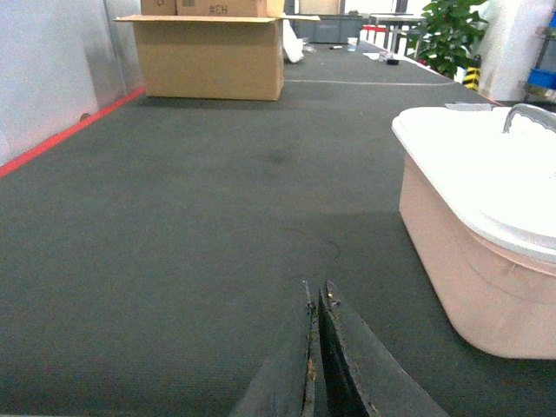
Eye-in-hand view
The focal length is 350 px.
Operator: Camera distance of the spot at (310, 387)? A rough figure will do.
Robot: I'd say 6 cm.
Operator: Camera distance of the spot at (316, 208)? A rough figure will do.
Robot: I'd say 58 cm.
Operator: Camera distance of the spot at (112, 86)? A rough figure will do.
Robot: I'd say 119 cm.
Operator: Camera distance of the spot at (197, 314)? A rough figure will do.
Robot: I'd say 39 cm.
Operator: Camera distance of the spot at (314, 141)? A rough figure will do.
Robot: I'd say 86 cm.
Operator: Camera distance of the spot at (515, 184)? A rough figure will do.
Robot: I'd say 30 cm.
